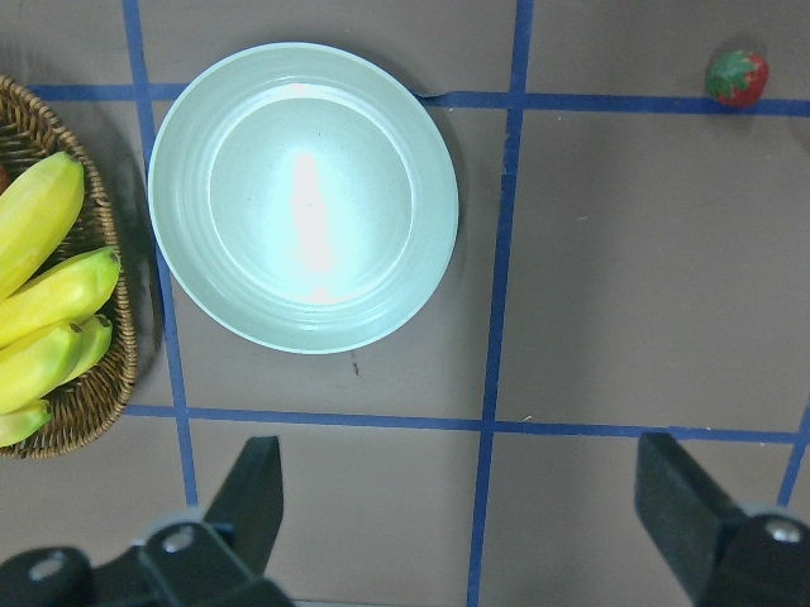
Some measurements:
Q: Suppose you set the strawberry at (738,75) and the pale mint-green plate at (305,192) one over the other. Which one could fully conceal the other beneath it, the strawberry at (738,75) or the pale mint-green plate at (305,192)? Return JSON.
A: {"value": "the pale mint-green plate"}
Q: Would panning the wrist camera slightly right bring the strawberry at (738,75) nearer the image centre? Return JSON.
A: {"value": "yes"}
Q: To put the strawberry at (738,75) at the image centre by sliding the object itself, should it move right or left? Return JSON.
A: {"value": "left"}
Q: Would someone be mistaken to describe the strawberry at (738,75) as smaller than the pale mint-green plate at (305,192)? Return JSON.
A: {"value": "no"}
